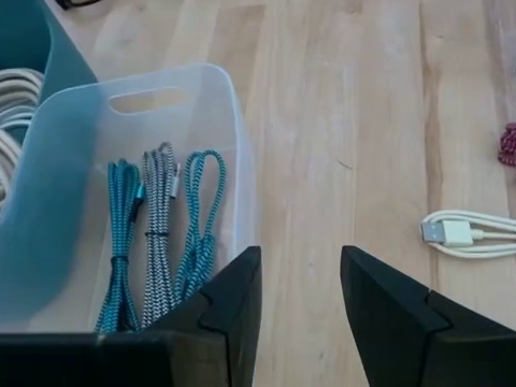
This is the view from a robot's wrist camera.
Tell me the end-effector-frame translation to the teal bin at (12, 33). Round it. Write numbers in words.
Answer: twenty-four centimetres to the left, nine centimetres up, twenty-five centimetres forward
